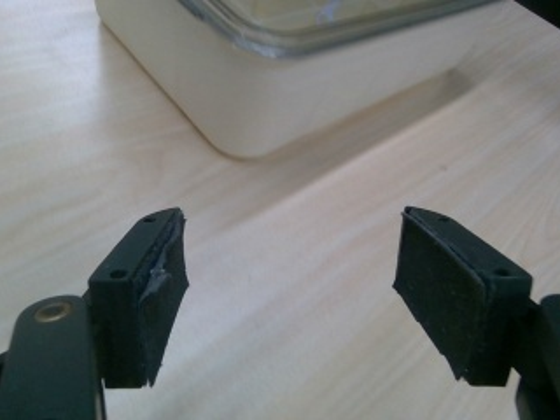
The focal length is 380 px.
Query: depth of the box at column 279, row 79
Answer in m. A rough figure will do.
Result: 0.18
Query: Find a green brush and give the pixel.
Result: Not visible.
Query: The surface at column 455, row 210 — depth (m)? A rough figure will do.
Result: 0.26
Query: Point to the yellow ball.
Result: Can't see any yellow ball.
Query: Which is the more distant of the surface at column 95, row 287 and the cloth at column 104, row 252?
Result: No cloth in this image.
